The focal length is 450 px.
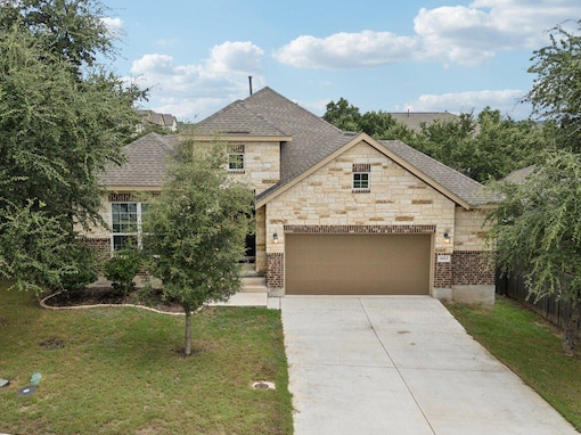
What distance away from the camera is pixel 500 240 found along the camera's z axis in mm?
10187

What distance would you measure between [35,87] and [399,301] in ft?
38.5

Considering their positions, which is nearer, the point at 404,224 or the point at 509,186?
the point at 509,186

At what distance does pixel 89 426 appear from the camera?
278 inches

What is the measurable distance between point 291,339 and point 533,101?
7.73 metres

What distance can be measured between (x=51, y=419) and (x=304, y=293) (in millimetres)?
9203

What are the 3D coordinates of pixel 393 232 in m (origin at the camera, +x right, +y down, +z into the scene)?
(3.37, 0.49, 14.87)

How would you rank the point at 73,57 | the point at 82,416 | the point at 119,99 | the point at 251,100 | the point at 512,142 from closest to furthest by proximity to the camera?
the point at 82,416 < the point at 119,99 < the point at 73,57 < the point at 251,100 < the point at 512,142

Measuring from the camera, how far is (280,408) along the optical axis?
7.86 m

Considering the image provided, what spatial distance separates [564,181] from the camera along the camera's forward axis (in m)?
8.69

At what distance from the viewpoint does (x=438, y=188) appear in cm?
1442

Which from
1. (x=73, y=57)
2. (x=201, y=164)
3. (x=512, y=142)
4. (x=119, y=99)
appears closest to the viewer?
(x=201, y=164)

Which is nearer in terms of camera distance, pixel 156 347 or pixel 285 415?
pixel 285 415

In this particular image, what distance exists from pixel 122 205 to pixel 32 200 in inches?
237

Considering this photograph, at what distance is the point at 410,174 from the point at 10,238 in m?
11.1

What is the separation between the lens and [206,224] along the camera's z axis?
8911 millimetres

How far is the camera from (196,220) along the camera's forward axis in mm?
8826

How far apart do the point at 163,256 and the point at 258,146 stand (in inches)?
305

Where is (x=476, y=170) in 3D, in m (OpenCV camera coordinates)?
(10.76, -2.75, 26.20)

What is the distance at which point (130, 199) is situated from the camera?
591 inches

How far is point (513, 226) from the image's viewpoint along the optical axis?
9.78 metres

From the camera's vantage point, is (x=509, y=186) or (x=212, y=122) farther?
(x=212, y=122)

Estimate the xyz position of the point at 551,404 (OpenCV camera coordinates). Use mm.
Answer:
(4816, 3448, 8521)
